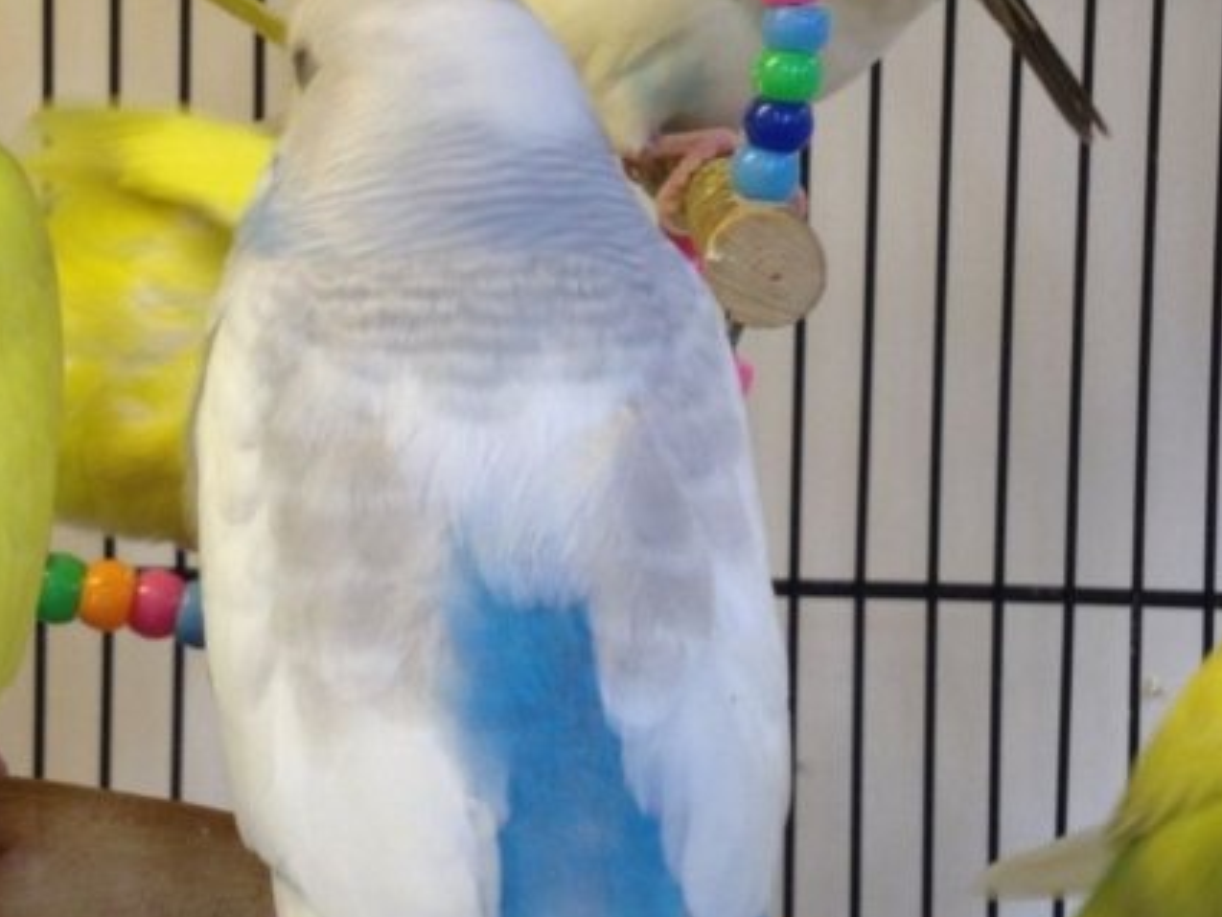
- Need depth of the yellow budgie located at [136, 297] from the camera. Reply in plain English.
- It's 49.9 centimeters away.
